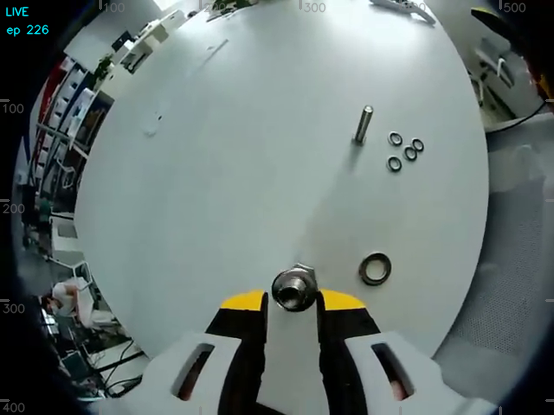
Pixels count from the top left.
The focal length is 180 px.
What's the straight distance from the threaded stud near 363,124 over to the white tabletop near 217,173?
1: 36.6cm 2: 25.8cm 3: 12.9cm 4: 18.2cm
4
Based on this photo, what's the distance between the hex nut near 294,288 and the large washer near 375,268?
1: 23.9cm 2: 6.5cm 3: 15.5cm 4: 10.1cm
4
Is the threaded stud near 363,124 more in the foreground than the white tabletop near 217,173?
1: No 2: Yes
2
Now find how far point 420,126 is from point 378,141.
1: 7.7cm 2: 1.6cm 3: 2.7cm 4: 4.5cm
1
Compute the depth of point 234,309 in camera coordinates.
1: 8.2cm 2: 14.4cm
1
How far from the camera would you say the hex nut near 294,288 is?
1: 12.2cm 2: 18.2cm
1
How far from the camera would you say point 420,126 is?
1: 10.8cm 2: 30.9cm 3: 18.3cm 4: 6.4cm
3
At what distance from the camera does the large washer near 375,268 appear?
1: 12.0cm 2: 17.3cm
2
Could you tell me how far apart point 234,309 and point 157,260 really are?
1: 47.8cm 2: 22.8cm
2
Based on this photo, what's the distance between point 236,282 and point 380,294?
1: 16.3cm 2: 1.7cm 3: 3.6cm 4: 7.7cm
1
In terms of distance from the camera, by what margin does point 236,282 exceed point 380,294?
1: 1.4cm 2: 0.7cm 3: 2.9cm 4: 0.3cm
3
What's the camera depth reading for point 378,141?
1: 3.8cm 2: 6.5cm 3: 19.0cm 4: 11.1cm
3
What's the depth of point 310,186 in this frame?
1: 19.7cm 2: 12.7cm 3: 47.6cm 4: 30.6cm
1
